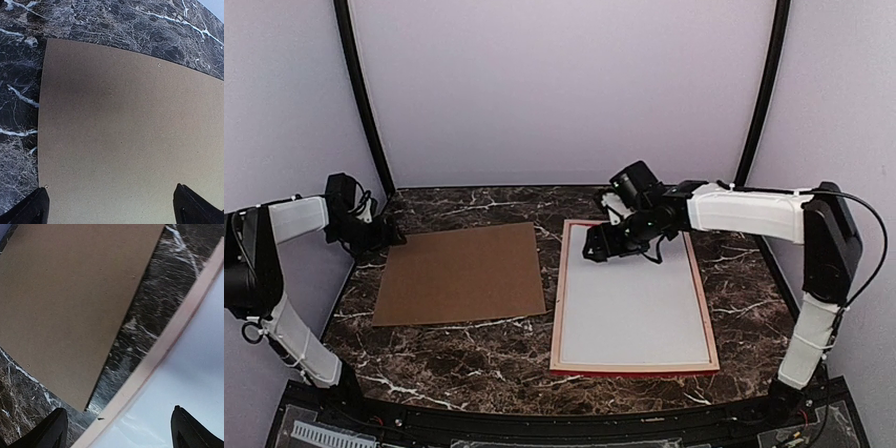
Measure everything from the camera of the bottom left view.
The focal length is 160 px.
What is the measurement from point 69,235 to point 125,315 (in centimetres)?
19.1

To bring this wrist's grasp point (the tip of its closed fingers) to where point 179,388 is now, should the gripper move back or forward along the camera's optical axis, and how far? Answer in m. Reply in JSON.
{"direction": "forward", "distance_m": 0.067}

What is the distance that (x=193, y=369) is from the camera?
0.158 m

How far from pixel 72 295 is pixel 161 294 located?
0.402 feet

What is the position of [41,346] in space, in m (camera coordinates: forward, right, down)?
(0.228, -0.108, 0.017)

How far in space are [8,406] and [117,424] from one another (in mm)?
227

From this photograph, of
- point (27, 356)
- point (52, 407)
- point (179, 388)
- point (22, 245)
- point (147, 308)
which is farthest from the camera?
point (22, 245)

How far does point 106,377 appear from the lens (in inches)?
7.53

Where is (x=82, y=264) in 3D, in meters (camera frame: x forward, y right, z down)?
(0.222, -0.045, -0.107)

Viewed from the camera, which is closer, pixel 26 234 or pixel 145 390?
pixel 145 390

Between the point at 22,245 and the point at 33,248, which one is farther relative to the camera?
the point at 22,245

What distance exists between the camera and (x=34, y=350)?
0.232 metres

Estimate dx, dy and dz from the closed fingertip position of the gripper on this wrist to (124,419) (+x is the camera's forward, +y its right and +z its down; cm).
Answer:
(7.9, 1.0, 4.8)

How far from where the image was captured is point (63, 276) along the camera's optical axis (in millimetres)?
231

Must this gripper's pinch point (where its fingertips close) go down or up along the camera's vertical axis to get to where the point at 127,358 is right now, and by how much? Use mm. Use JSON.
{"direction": "up", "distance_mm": 26}

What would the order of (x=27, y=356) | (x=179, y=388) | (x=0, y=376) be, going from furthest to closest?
(x=0, y=376) > (x=27, y=356) > (x=179, y=388)

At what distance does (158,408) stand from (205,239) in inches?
9.06

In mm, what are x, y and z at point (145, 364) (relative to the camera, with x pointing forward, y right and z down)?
(168, 36, 30)

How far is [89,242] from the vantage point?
225mm

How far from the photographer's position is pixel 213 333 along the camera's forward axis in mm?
155

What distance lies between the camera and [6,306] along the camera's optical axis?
0.280 m

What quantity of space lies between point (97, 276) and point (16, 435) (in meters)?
0.330

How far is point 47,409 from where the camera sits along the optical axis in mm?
216

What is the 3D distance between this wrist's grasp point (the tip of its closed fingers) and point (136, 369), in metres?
0.081

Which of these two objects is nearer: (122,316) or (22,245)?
(122,316)

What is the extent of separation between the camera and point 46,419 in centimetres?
7.7

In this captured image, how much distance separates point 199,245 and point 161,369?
6.77 inches
